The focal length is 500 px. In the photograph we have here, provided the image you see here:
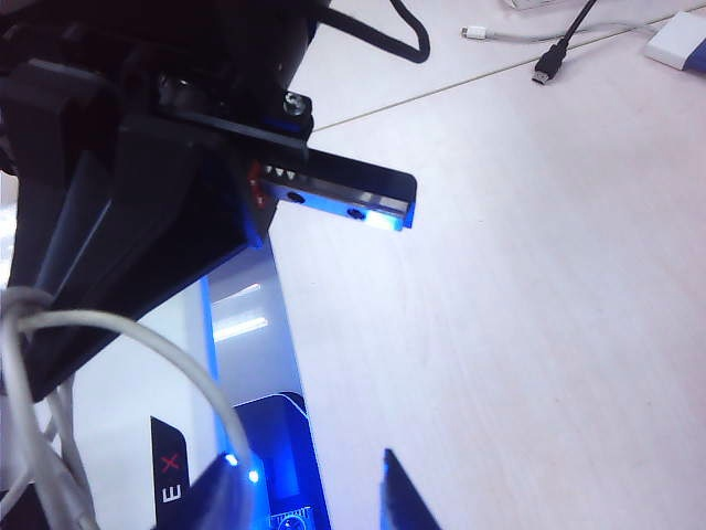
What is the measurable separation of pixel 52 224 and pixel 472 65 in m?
0.485

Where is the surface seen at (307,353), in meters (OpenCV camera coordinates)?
(-0.042, 0.074, 0.409)

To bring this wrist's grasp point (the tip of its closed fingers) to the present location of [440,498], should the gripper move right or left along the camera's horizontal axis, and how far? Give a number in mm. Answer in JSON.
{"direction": "right", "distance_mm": 65}

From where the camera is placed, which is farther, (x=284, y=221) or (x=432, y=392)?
(x=284, y=221)

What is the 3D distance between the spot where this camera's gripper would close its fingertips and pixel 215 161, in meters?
0.084

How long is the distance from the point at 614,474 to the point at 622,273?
153 mm

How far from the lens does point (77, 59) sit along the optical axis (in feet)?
0.474

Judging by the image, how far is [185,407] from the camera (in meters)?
0.400

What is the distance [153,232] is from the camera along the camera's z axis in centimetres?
14.0

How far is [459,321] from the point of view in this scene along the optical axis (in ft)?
1.323

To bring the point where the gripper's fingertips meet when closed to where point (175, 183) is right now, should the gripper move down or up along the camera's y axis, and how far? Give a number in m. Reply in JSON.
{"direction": "up", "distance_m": 0.058}

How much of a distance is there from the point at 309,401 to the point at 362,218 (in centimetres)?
26.4

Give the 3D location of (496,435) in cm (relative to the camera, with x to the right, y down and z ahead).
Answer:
(9.8, 12.3, 36.0)

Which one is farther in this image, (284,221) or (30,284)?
(284,221)

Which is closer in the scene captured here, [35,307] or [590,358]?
[35,307]

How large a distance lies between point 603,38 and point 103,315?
0.562 meters

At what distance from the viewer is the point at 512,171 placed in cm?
46.2

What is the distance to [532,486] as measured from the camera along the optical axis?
342mm

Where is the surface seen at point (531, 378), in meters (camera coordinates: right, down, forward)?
(0.128, 0.085, 0.375)

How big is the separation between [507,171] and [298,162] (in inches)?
13.78

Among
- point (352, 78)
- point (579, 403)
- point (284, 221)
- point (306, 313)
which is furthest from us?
point (352, 78)

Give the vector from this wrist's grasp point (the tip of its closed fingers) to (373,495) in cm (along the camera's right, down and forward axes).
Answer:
(1.9, 12.5, 25.8)

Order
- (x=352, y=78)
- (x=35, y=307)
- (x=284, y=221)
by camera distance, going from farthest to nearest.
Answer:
1. (x=352, y=78)
2. (x=284, y=221)
3. (x=35, y=307)

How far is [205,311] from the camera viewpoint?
441 millimetres

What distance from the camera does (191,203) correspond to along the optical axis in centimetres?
15.9

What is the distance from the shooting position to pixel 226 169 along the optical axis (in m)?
0.142

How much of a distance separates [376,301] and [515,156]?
19.3 centimetres
